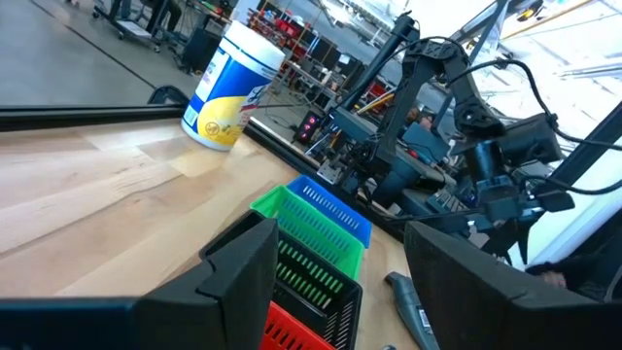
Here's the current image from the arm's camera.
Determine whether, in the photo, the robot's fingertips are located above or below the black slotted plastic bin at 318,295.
In the photo, the robot's fingertips are above the black slotted plastic bin at 318,295.
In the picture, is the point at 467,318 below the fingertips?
Yes.
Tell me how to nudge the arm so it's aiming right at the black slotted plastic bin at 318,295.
0.5 cm to the left and 20.8 cm down to line up with the black slotted plastic bin at 318,295.
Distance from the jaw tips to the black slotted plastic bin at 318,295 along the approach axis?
Roughly 21.4 cm ahead of the tips.
